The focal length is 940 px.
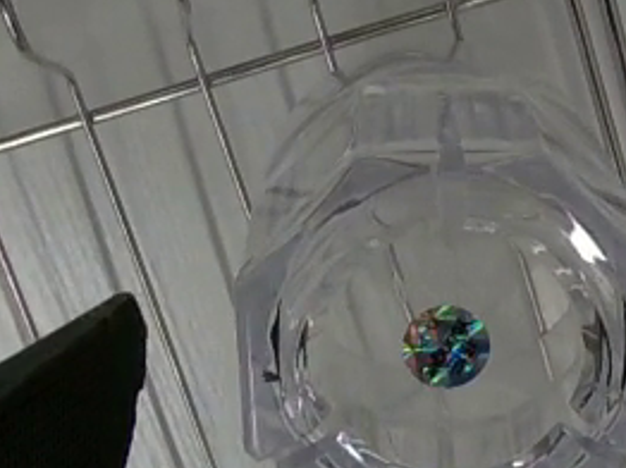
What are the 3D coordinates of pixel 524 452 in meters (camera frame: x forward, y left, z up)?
(0.139, -0.032, -0.033)

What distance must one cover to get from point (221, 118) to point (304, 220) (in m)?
0.12

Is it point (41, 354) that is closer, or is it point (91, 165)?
point (41, 354)

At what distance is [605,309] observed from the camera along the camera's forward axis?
13.1 centimetres

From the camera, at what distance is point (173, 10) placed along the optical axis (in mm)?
244

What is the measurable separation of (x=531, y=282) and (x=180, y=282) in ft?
0.47

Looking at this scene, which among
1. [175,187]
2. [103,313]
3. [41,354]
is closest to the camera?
[41,354]

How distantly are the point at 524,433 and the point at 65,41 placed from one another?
0.545 ft

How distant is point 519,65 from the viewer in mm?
238

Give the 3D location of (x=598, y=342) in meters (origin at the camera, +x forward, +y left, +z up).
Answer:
(0.133, -0.042, -0.016)

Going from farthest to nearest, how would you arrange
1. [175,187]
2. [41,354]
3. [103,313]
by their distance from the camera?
1. [175,187]
2. [103,313]
3. [41,354]

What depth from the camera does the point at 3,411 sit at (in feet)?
0.34

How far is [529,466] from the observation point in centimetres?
13.9

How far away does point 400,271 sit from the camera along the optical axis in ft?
0.44

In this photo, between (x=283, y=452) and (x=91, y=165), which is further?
(x=91, y=165)

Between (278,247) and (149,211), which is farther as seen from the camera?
(149,211)

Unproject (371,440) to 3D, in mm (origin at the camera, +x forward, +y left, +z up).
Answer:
(142, -9, -31)

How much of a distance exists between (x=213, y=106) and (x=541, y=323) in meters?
0.14

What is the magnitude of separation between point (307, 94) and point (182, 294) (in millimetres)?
65

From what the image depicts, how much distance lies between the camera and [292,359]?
0.14m

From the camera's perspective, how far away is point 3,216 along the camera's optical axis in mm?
260

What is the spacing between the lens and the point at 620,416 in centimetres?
13.4
